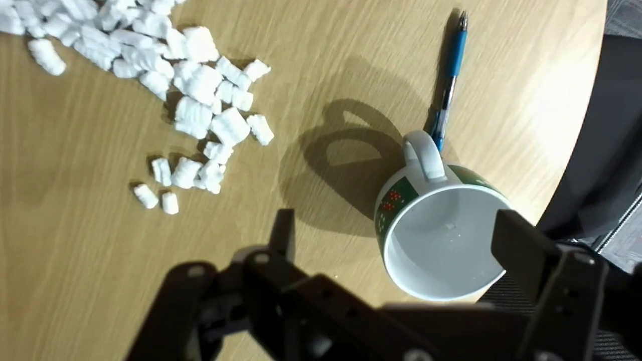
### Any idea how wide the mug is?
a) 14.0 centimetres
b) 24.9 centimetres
a

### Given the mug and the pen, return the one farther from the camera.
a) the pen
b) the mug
b

